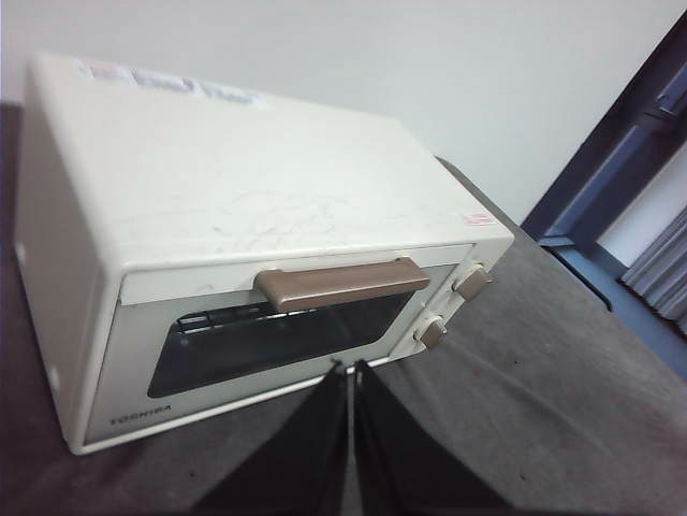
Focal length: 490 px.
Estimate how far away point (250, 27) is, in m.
0.700
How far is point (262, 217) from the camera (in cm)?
30.2
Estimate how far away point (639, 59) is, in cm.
139.6
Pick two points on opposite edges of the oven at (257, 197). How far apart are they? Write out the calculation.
Real span ≈ 38.5 cm
Opposite edges: (21, 266), (424, 149)
Span in pixels = √((424 - 21)² + (266 - 149)²) = 420 px
